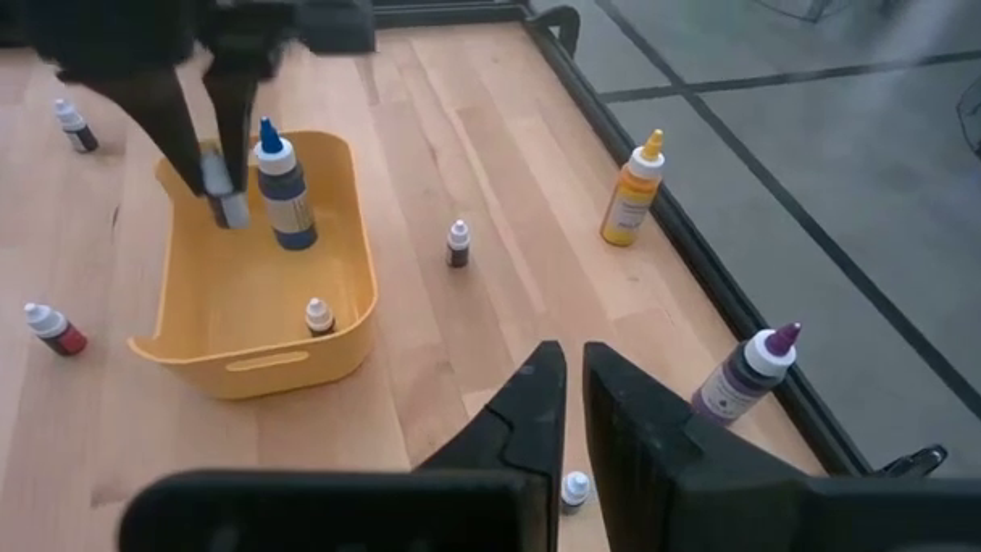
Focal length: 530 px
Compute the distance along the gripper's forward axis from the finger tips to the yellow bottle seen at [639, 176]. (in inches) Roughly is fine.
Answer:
14 in.
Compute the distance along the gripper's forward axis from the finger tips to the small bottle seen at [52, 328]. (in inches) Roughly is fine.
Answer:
9 in.
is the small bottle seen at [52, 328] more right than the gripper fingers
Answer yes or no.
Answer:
No.
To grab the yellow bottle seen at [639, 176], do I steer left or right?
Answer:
Right.
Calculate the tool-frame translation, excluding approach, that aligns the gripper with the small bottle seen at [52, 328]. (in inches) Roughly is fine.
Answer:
Left: 13 in; down: 4 in.
